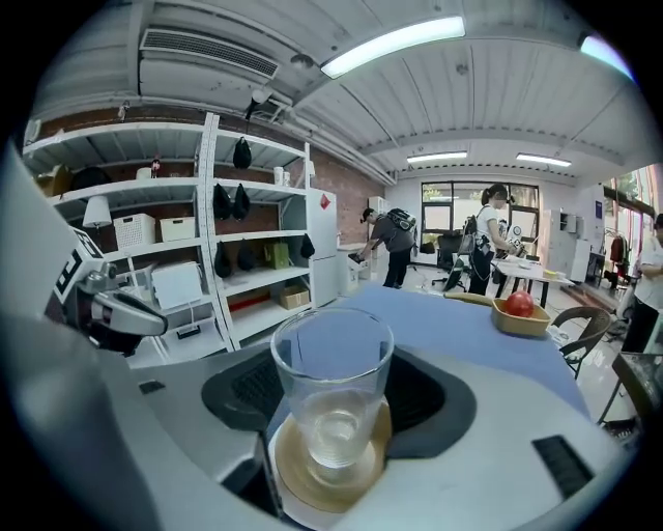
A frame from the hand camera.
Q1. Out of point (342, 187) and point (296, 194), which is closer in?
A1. Point (296, 194)

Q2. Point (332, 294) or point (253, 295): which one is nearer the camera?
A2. Point (253, 295)

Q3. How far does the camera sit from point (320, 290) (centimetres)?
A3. About 202 centimetres

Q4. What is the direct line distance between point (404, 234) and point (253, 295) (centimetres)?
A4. About 225 centimetres

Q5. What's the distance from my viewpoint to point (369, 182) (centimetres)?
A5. About 386 centimetres

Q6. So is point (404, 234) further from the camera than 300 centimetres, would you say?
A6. No

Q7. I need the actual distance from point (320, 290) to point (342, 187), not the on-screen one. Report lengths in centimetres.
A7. About 224 centimetres

